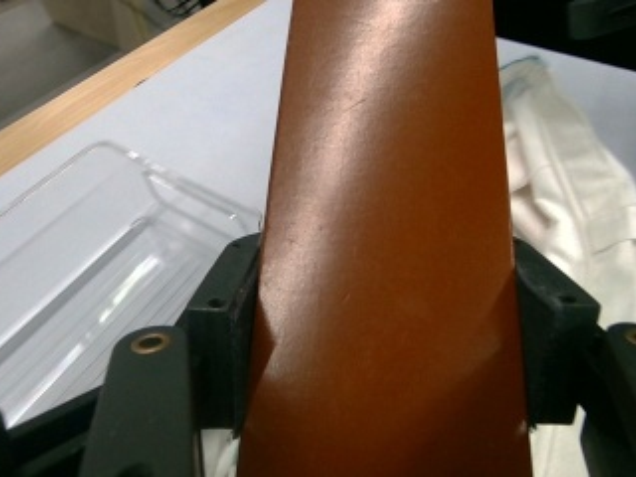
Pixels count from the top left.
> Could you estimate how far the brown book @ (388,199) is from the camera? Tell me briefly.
Approximately 0.085 m.
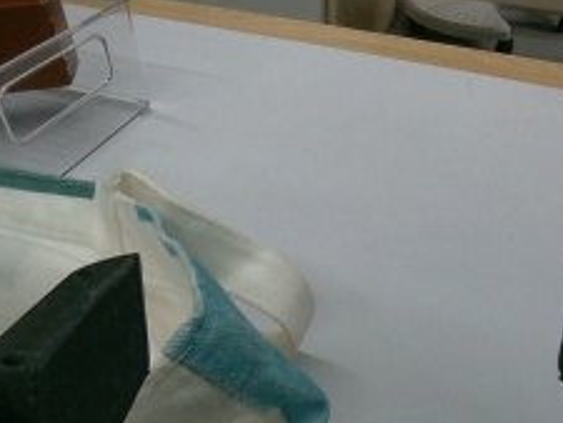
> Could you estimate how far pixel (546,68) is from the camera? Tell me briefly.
Approximately 0.457 m.
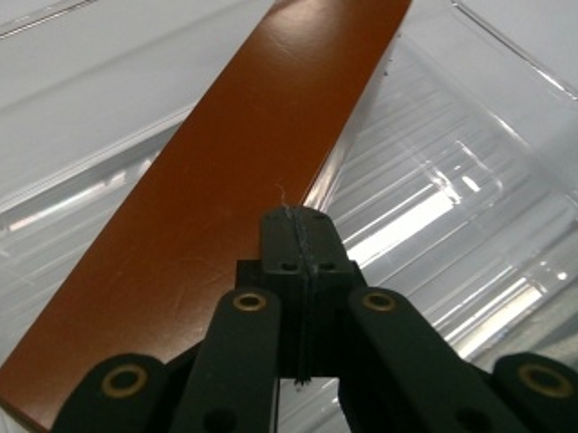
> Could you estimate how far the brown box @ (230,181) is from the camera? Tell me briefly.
Approximately 0.107 m.
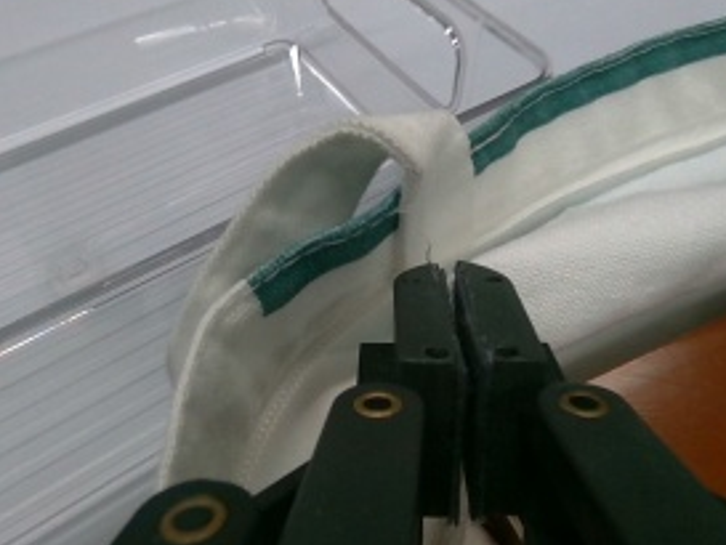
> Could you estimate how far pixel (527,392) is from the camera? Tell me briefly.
Approximately 0.079 m.
